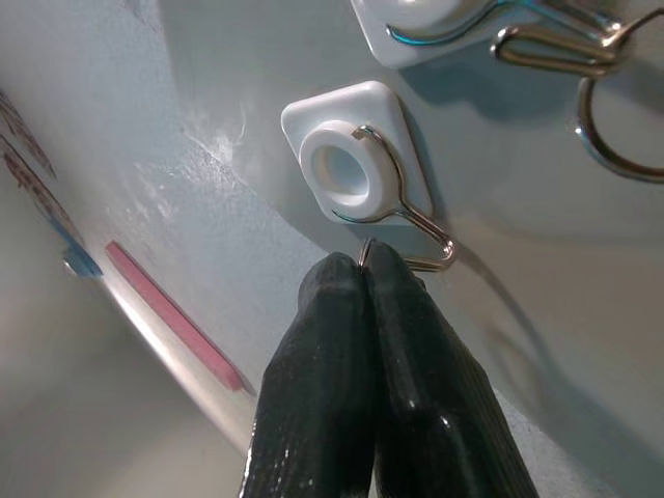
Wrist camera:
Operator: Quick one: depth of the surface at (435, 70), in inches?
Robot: Depth: 3.1 inches.
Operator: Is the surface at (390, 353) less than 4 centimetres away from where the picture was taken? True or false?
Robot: False
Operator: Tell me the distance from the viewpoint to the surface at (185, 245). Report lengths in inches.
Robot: 12.8 inches.
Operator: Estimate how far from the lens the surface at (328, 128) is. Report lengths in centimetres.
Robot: Estimated at 10.0 centimetres.
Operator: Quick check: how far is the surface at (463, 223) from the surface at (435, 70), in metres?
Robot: My estimate is 0.036 metres.
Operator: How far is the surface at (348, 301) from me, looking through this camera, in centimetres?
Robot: Around 7.1 centimetres.
